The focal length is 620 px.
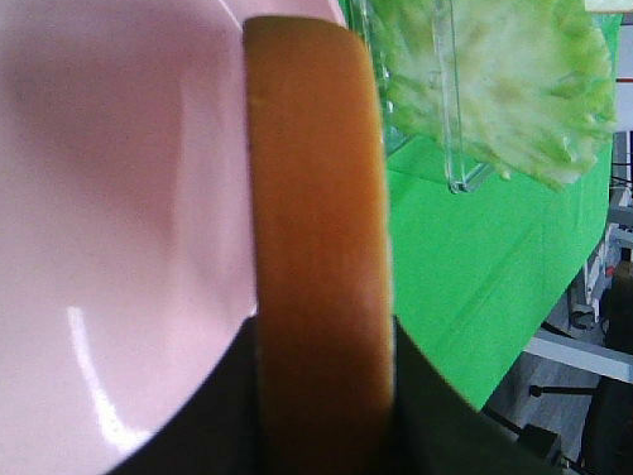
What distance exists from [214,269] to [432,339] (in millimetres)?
204

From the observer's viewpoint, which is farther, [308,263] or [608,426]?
[608,426]

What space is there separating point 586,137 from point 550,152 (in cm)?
1.6

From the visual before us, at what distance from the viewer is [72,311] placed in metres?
0.180

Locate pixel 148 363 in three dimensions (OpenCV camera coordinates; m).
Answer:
(-0.054, 0.040, 0.205)

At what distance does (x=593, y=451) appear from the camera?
2.276 m

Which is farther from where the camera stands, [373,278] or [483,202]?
[483,202]

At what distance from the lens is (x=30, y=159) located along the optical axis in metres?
0.162

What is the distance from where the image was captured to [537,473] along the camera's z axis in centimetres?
7.0

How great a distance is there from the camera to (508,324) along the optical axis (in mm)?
488

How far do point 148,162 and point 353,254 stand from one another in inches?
5.07

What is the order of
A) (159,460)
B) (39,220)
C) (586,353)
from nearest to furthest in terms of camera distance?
(159,460), (39,220), (586,353)

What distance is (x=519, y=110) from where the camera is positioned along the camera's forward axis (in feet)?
0.766

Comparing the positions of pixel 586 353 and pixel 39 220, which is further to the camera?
pixel 586 353

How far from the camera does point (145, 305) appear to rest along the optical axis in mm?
199

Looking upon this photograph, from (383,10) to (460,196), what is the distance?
0.508 ft

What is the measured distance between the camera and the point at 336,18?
20.8 centimetres

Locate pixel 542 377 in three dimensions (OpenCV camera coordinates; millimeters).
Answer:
(1065, 654, 3008)

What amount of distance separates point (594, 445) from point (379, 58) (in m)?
2.361

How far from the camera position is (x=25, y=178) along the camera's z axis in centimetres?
16.2

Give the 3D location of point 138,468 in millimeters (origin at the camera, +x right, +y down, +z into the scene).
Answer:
(-20, 26, 72)

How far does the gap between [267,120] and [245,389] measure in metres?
0.039

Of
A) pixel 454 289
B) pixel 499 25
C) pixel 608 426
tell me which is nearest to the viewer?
pixel 499 25
